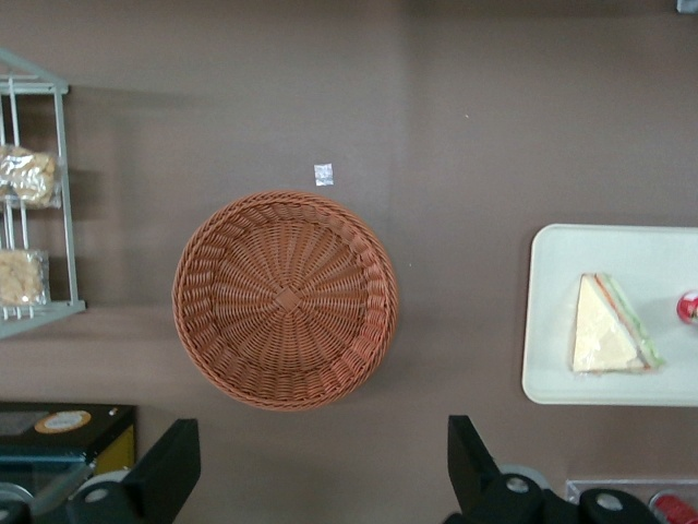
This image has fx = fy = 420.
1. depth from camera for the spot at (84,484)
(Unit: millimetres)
488 mm
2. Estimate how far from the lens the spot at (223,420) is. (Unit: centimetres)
62.4 cm
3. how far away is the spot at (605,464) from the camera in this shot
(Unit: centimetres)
64.6 cm
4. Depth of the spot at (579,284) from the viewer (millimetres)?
618 mm
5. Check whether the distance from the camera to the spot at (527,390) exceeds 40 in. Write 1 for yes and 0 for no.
0
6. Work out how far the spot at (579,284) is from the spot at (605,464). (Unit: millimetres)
285 mm
